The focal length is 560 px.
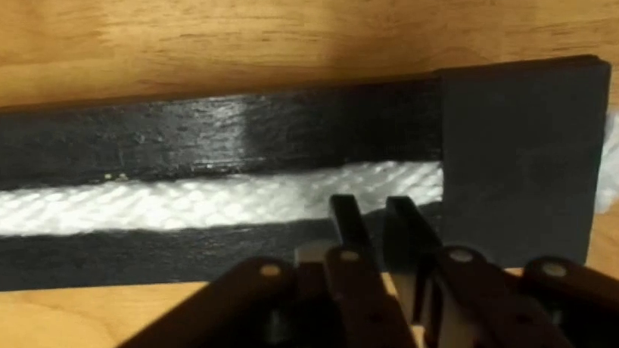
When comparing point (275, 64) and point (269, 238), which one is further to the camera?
point (275, 64)

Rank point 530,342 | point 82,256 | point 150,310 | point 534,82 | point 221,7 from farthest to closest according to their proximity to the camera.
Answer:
point 150,310 → point 221,7 → point 82,256 → point 534,82 → point 530,342

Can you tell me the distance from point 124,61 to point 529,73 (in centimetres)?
15.6

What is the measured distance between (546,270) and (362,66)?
0.127 meters

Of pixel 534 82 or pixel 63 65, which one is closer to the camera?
pixel 534 82

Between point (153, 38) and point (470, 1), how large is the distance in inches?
4.98

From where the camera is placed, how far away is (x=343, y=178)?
7.32 inches

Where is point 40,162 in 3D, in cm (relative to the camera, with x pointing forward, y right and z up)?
(18.8, -9.4, 0.4)

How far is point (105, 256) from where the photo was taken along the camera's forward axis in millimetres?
199

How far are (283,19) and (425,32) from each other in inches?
2.23

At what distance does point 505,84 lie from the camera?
0.572ft

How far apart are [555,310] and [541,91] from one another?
0.264 feet

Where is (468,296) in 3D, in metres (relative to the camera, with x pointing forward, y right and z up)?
(0.110, 0.031, -0.024)

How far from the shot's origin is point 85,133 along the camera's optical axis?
0.184 metres

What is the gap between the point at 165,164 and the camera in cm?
18.7

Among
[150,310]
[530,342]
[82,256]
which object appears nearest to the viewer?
[530,342]

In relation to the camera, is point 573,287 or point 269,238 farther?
point 269,238

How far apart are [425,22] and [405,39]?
10 millimetres

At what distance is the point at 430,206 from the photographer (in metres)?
0.189

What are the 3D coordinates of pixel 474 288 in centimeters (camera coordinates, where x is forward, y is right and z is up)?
(11.4, 3.3, -2.3)

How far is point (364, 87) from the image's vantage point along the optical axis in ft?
0.579

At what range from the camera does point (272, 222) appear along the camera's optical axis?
0.628ft

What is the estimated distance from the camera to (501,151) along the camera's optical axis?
0.182m
